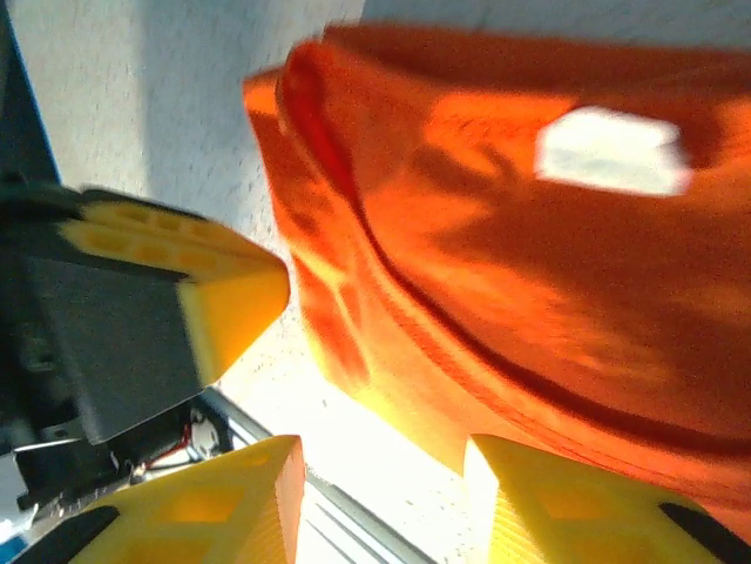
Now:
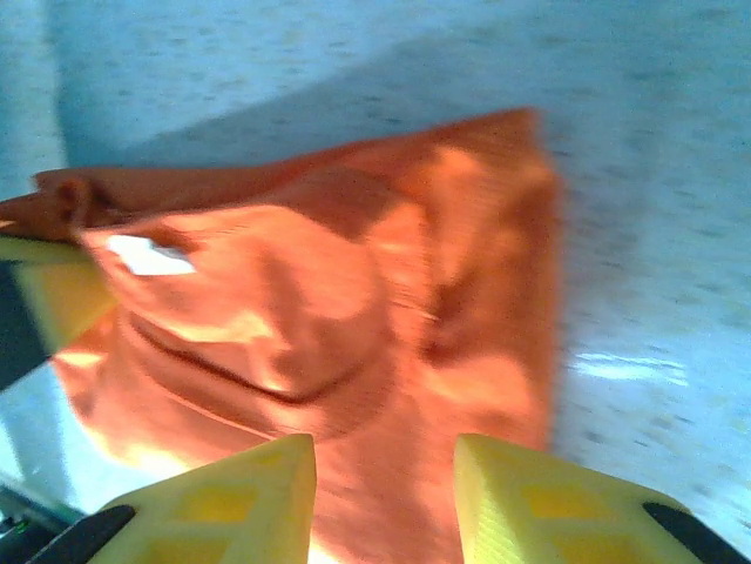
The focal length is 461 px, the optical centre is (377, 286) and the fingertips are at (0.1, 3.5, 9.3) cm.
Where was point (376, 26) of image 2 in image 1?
out of view
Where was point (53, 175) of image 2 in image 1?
[340, 28]
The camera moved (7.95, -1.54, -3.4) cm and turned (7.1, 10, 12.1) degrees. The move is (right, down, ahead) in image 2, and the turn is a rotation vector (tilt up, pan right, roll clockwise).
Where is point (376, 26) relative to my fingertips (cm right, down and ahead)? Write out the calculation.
In image 1: out of view, so can't triangulate
Depth ≈ 11.8 cm
Right of the camera = (x − centre x) × depth ÷ focal length = (376 − 377) × 11.8 ÷ 461 = 0.0 cm
Down from the camera = (y − centre y) × depth ÷ focal length = (26 − 286) × 11.8 ÷ 461 = -6.7 cm
Offset = (right, down, depth) − fingertips = (0.0, -6.7, 11.8) − (0.1, 3.5, 9.3) = (-0.1, -10.2, 2.5) cm
Would the fingertips close on that exact spot? no
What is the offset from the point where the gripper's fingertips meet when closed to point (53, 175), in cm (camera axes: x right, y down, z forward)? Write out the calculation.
In image 1: (340, 28)
Lens distortion: small
Without the rotation = (340, 28) rotated by (-7.1, -10, -12.1) degrees = (215, 111)
Disparity in x = 215 − 53 = 162 px
Pixels from centre = 215 − 377 = -162 px
Depth = (focal length × move right − pixels from centre × move ahead) ÷ disparity = (461 × 7.95 − (-162) × (-3.4)) ÷ 162 = (3664.95 − 550.8) ÷ 162 = 3114.15 ÷ 162 = 19.2 cm
Right of the camera ≈ -13.7 cm
Down from the camera ≈ -4.7 cm
Offset = (right, down, depth) − fingertips = (-13.7, -4.7, 19.2) − (0.1, 3.5, 9.3) = (-13.8, -8.2, 9.9) cm
Would the fingertips close on that exact spot? no
